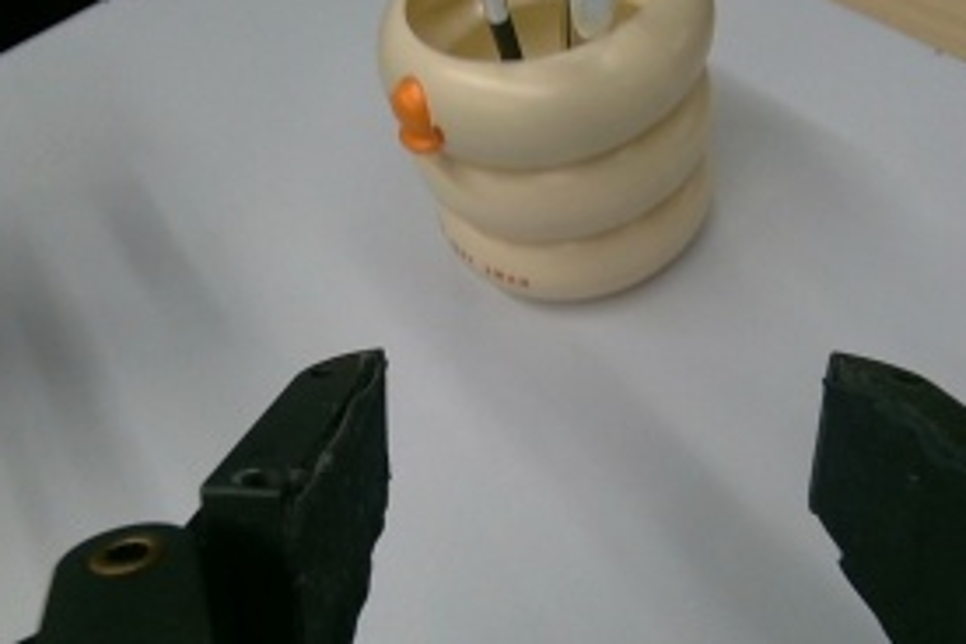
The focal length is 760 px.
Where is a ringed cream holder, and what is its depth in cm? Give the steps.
Position in the image: (558, 138)
Edge pixels: (397, 113), (708, 113)
Apparent span = 708 - 397 = 311 px
True span ≈ 9.4 cm
Distance from the camera = focal length · true span / apparent span = 760 · 9.4 / 311 = 23.0 cm
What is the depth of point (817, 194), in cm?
28.5
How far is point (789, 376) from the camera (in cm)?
24.5
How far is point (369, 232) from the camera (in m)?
0.321
